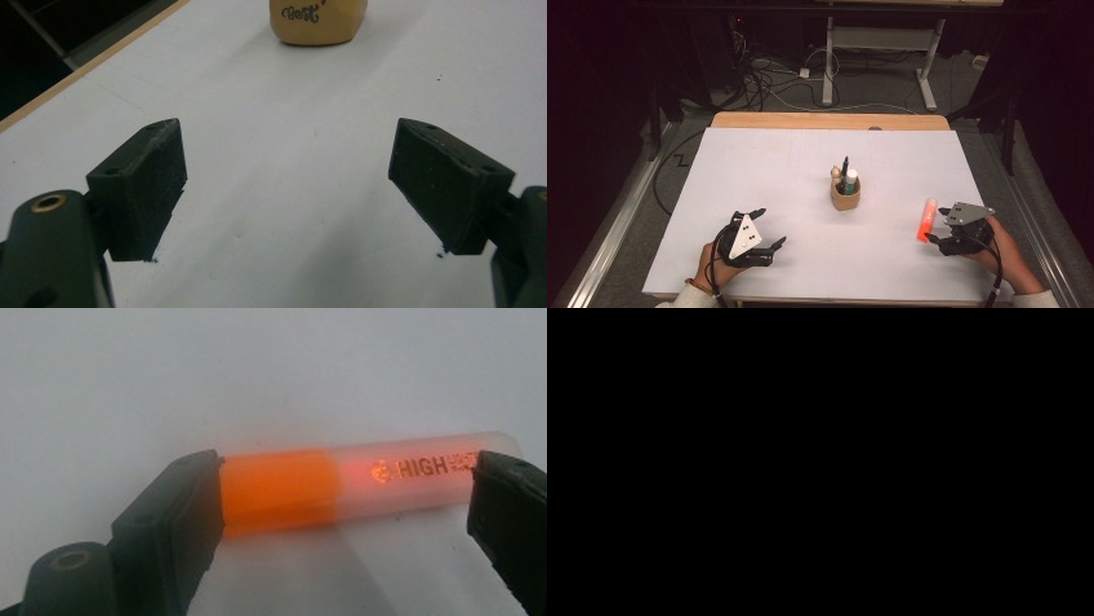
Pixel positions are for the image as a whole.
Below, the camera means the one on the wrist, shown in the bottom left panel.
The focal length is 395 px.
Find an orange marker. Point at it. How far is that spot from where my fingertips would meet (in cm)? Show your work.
Where the fingertips would meet: at (345, 488), depth ≈ 11.2 cm
Orange marker: at (339, 484), depth ≈ 12.3 cm
Ahead = object depth − fingertip depth = 12.3 − 11.2 = 1.1 cm
Right of the fingertips ≈ -0.1 cm
Down from the fingertips ≈ -0.1 cm
Distance = √(ahead² + right² + down²) = √(1.1² + (-0.1)² + (-0.1)²) = 1.1 cm
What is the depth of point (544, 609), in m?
0.074
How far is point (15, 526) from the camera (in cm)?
10.9
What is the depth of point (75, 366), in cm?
13.0
